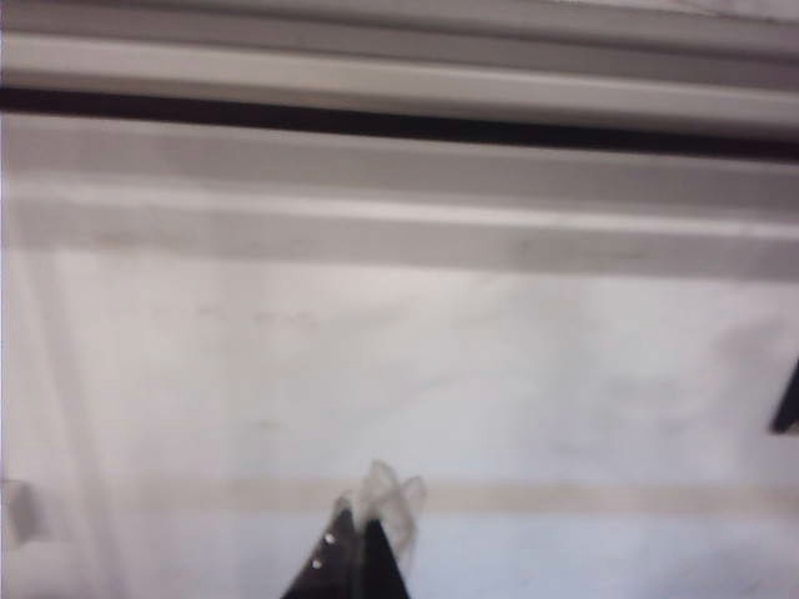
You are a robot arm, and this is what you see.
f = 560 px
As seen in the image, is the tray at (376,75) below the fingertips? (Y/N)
N
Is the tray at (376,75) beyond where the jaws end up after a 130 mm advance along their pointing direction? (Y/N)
Y
